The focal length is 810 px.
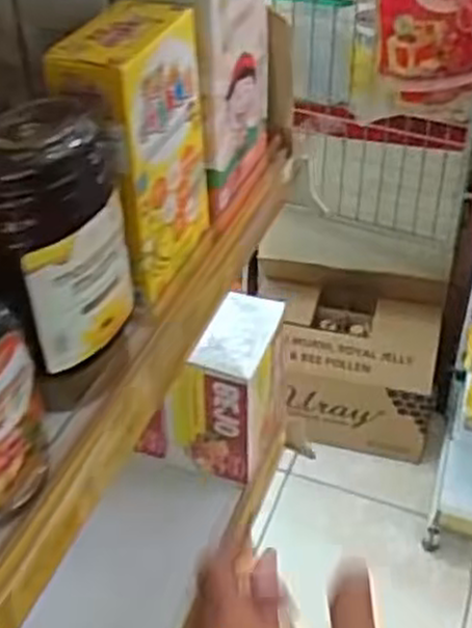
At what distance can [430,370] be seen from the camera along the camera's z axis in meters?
1.705

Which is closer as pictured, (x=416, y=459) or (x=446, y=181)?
(x=446, y=181)

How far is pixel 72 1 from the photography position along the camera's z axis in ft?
1.183

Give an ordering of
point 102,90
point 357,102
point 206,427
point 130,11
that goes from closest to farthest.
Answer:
point 102,90
point 130,11
point 206,427
point 357,102

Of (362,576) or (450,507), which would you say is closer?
(362,576)

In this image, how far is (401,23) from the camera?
1250 millimetres

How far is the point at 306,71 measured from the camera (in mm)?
1554

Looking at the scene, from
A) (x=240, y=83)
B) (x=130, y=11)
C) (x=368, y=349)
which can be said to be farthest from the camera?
(x=368, y=349)

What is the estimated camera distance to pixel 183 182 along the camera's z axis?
373 millimetres

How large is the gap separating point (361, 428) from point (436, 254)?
41.1 cm

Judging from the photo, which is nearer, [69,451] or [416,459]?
[69,451]

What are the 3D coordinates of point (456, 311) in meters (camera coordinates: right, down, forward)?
(0.497, -0.007, 1.844)

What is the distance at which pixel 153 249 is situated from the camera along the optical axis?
36.1cm

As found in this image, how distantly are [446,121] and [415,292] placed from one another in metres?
0.558

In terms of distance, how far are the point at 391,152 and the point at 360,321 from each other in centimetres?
41.7

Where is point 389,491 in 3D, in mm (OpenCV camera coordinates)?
(327, 377, 1785)

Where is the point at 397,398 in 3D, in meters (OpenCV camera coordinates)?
(0.341, 0.176, 1.745)

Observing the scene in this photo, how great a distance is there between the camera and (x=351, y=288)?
1969mm

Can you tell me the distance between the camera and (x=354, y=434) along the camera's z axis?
1.813 m

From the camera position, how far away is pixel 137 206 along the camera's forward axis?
33.8 centimetres

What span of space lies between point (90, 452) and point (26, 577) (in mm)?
53

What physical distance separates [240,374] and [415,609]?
1217 millimetres

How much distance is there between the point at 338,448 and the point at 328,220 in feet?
1.668
